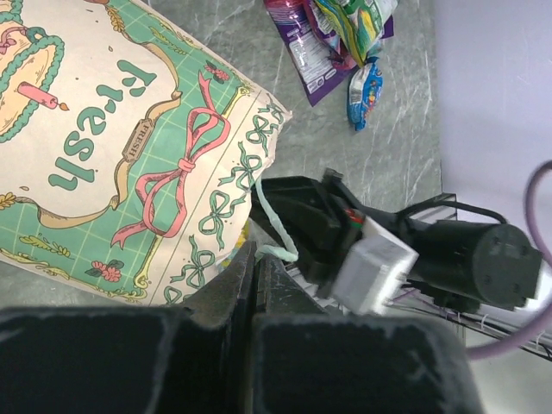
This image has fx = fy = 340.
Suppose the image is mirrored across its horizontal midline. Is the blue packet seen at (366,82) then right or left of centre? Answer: right
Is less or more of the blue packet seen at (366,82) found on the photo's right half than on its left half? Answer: more
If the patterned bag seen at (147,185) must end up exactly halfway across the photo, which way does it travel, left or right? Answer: right
